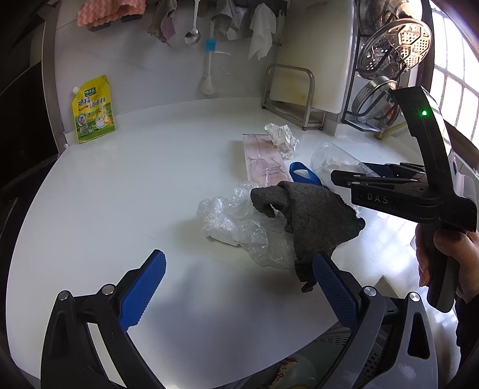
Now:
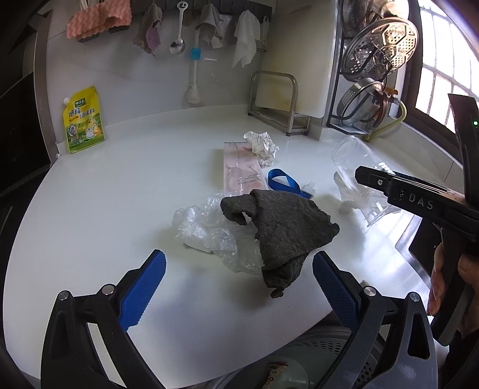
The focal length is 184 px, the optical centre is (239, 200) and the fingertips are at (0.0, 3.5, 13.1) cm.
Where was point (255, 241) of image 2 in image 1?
[283, 234]
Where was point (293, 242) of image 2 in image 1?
[324, 235]
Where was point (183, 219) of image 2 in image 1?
[210, 210]
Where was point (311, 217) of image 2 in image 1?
[339, 211]
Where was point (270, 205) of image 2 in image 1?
[301, 197]
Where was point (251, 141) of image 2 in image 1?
[272, 133]
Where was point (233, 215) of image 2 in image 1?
[264, 207]
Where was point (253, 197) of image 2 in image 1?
[283, 188]
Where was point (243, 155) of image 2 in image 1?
[263, 147]
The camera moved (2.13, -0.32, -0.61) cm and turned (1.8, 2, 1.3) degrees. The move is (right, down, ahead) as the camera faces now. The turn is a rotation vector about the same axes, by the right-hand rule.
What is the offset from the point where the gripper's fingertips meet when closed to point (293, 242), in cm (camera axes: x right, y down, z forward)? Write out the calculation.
Match in image 1: (324, 235)
Lens distortion: too large to triangulate
Estimated depth: about 14.5 cm
Right of the camera: about 4.4 cm
Down from the camera: about 3.5 cm
Offset = (right, down, depth) - fingertips = (4.4, 3.5, 14.5) - (0.0, 3.5, 13.1) = (4.4, 0.0, 1.4) cm
Between the fingers? maybe
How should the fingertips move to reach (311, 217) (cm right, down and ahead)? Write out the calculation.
Match in image 1: (339, 211)
Lens distortion: too large to triangulate
Estimated depth: about 17.1 cm
Right of the camera: about 7.1 cm
Down from the camera: about 1.7 cm
Offset = (right, down, depth) - fingertips = (7.1, 1.7, 17.1) - (0.0, 3.5, 13.1) = (7.1, -1.8, 4.0) cm
Between the fingers? no
